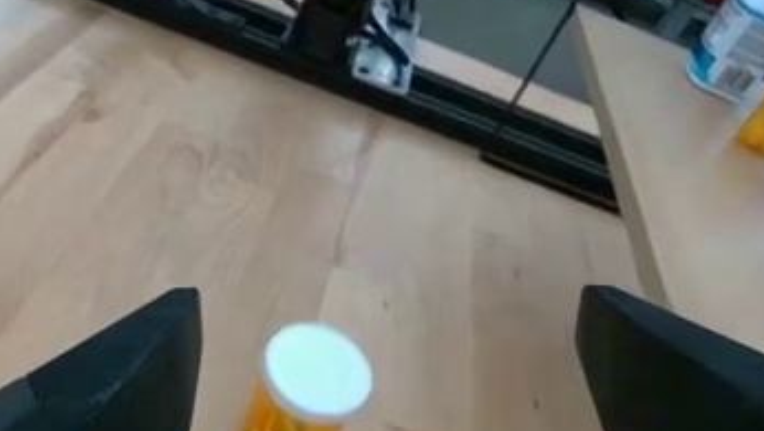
How wide does the white cap at (319, 376) measure? A rough figure will do. Say it as you would aloud.
five centimetres
